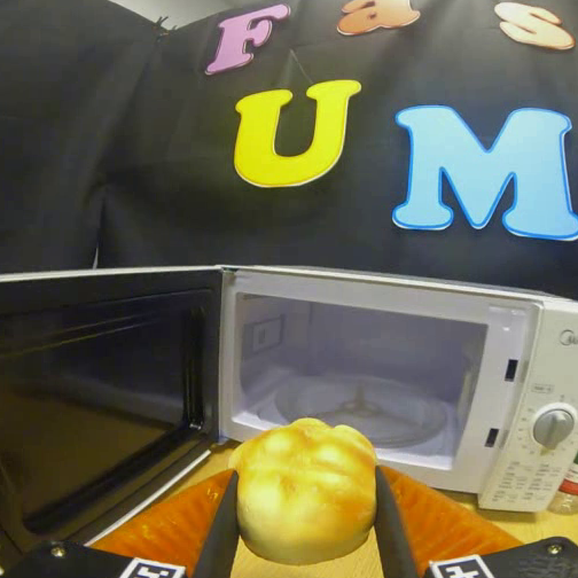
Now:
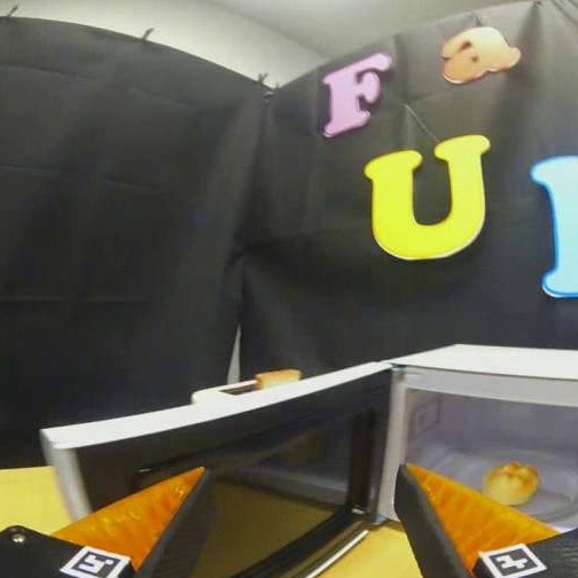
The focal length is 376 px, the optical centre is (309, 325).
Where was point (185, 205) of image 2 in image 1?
[55, 136]
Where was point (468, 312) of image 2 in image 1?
[316, 240]
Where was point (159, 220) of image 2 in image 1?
[29, 150]
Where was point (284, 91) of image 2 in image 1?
[179, 32]
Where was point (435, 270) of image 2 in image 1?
[289, 199]
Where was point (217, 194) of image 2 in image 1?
[88, 125]
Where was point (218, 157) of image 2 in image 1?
[96, 90]
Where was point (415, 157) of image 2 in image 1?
[286, 95]
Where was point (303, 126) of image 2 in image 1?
[187, 64]
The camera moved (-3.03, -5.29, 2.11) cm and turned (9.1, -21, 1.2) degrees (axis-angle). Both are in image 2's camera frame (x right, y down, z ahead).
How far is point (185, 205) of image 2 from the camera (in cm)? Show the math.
Same point in image 1: (55, 136)
Lens distortion: too large to triangulate
Estimated depth ≈ 101.0 cm
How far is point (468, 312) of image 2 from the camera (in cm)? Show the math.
Same point in image 1: (316, 240)
Lens distortion: too large to triangulate
Estimated depth ≈ 67.8 cm
